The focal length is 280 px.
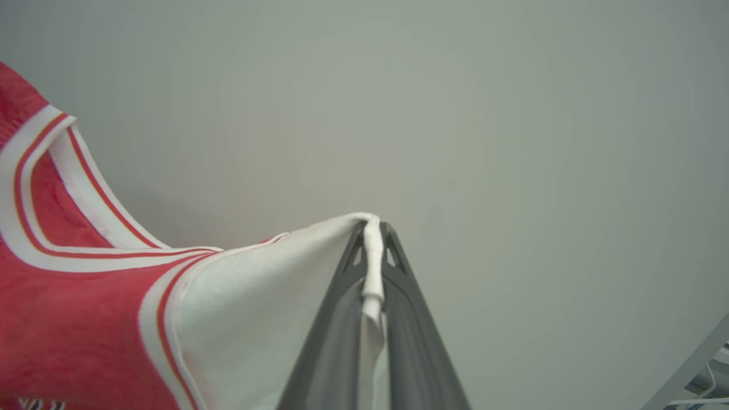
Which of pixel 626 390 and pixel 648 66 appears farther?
pixel 626 390

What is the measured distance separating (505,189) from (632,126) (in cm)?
14.6

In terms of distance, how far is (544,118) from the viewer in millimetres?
295

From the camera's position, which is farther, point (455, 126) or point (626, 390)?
point (626, 390)

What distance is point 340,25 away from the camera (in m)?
0.300

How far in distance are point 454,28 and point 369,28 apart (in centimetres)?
8.9

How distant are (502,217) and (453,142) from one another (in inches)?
4.10

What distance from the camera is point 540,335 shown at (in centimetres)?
34.7

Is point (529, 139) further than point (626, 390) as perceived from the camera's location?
No

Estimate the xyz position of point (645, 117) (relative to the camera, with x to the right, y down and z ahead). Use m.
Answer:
(0.299, -0.091, 0.286)

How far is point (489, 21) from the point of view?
0.928 ft

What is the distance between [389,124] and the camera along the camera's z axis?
0.315m

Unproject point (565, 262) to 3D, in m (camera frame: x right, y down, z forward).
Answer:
(0.236, 0.070, 0.324)

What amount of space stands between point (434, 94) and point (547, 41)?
0.406 feet

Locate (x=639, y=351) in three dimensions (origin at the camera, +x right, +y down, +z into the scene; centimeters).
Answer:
(34.6, 18.6, 33.5)

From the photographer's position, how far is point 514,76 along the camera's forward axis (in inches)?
11.43

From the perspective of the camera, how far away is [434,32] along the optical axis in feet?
0.951

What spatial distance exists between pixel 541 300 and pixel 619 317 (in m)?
0.100

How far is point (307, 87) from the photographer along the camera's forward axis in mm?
319

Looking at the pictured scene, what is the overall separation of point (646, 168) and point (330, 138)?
35.3 centimetres

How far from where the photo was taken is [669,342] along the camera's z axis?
12.92 inches
